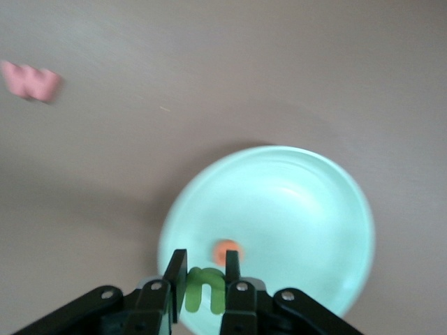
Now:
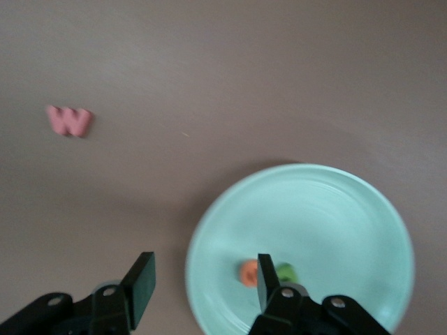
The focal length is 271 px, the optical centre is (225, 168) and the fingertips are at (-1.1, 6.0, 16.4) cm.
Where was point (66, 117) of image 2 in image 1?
[27, 77]
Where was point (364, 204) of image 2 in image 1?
[332, 187]
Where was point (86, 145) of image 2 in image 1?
[51, 112]
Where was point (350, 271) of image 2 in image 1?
[314, 251]
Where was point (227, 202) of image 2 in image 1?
[204, 182]
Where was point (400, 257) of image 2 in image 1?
[360, 237]
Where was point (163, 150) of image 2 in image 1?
[138, 124]
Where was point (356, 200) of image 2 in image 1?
[325, 183]
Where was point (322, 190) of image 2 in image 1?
[293, 172]
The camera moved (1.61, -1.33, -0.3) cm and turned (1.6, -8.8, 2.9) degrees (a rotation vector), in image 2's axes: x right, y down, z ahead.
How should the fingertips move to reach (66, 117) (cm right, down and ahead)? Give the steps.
In image 1: (27, 77)
Lens distortion: small
Without the rotation = (27, 77) rotated by (-1.6, 8.8, -2.9) degrees = (82, 101)
Shift in x = 82 - 66 = 16 px
Pixels from centre = 82 - 225 = -143 px
Depth = (focal length * move right - pixels from centre * move ahead) / shift = (271 * 1.61 - (-143) * (-0.3)) / 16 = (436.31 - 42.9) / 16 = 393.41 / 16 = 24.6 cm
Right of the camera ~ -14.6 cm
Down from the camera ~ -4.7 cm
From the fingertips = (right, down, depth) - fingertips = (-14.6, -4.7, 24.6) - (-1.1, 6.0, 16.4) = (-13.5, -10.7, 8.2) cm
Between the fingers? no
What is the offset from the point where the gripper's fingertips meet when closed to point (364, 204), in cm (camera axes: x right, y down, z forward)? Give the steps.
In image 1: (332, 187)
Lens distortion: small
Without the rotation = (332, 187) rotated by (-1.6, 8.8, -2.9) degrees = (385, 189)
Shift in x = 385 - 364 = 21 px
Pixels from centre = 385 - 225 = 160 px
Depth = (focal length * move right - pixels from centre * move ahead) / shift = (271 * 1.61 - 160 * (-0.3)) / 21 = (436.31 - (-48)) / 21 = 484.31 / 21 = 23.1 cm
Right of the camera = (x - centre x) * depth / focal length = (364 - 225) * 23.1 / 271 = 11.8 cm
Down from the camera = (y - centre y) * depth / focal length = (204 - 168) * 23.1 / 271 = 3.1 cm
From the fingertips = (right, down, depth) - fingertips = (11.8, 3.1, 23.1) - (-1.1, 6.0, 16.4) = (12.9, -2.9, 6.7) cm
Between the fingers? no
